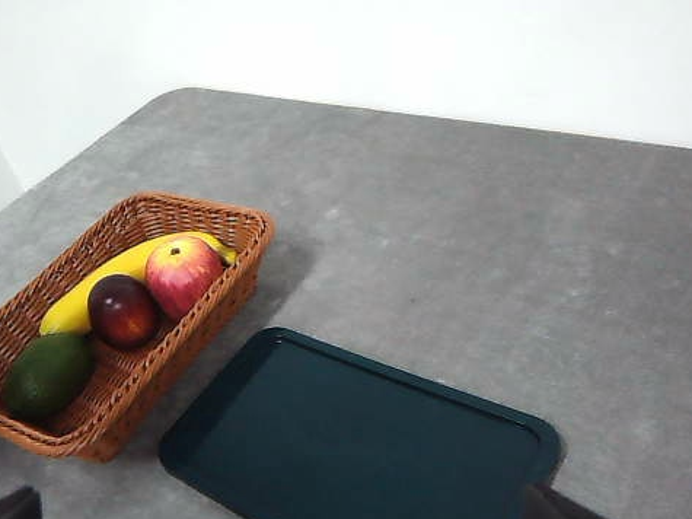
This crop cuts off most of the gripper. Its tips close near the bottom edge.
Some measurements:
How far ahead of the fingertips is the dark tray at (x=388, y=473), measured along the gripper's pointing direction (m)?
The remaining forward travel before the fingers are even with the dark tray is 0.301 m.
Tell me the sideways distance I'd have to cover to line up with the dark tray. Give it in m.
The left/right displacement of the dark tray relative to the tool tip is 0.076 m right.
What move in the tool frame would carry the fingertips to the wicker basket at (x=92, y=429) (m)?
In the end effector's own frame, reaching the wicker basket at (x=92, y=429) takes a move of 0.138 m left, 0.157 m down and 0.323 m forward.
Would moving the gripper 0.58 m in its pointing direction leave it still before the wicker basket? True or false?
False
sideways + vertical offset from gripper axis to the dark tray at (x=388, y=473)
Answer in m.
To line the gripper up with the dark tray at (x=388, y=473) in its own frame, it should move 0.076 m right and 0.181 m down.
